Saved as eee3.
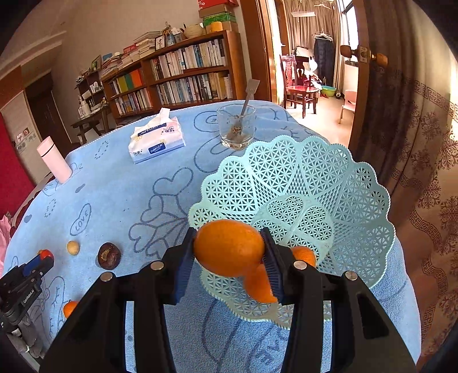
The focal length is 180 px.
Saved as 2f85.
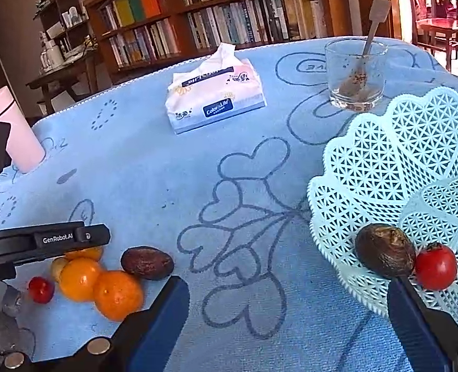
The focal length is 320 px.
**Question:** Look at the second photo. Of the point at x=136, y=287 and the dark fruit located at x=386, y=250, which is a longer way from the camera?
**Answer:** The point at x=136, y=287, I'd say.

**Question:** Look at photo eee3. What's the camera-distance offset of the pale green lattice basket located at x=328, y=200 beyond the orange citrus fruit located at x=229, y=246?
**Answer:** Around 102 millimeters, I think.

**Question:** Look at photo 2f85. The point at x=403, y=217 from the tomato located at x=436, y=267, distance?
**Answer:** Close to 65 millimeters.

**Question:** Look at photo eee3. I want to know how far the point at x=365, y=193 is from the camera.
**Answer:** Depth: 155 millimeters.

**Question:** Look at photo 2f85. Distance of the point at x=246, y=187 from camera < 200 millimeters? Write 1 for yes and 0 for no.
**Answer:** 0

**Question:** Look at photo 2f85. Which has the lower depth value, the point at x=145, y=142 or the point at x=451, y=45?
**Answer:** The point at x=145, y=142 sits closer.

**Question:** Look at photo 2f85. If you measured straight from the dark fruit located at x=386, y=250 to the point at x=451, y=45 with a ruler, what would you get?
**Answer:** I get 2534 millimeters.

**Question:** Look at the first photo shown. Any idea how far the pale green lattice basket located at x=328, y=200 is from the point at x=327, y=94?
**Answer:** It's about 4217 millimeters.

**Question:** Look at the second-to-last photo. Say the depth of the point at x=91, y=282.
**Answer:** The camera is 173 millimeters from the point at x=91, y=282.

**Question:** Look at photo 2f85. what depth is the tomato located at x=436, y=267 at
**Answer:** It's about 155 millimeters away.

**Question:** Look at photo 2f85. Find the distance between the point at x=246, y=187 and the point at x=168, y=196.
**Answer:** About 82 millimeters.

